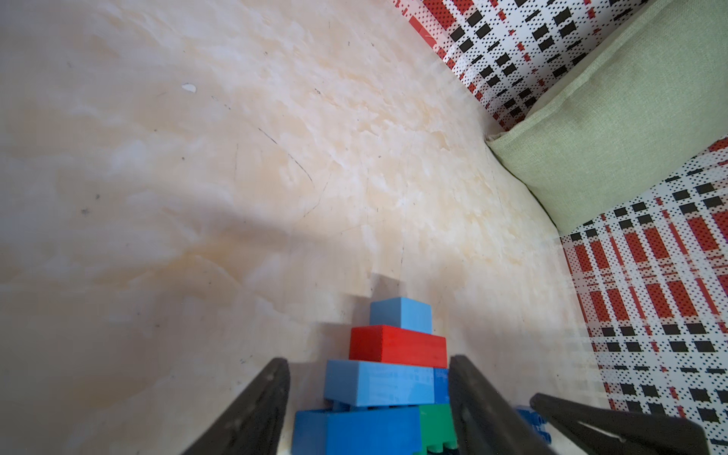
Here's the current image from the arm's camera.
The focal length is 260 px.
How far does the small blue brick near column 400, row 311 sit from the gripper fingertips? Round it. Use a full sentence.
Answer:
The gap from the gripper tips to the small blue brick near column 400, row 311 is around 8cm.
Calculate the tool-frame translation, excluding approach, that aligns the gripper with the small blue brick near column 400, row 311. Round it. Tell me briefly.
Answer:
It's 2cm right and 4cm down in the gripper's frame.
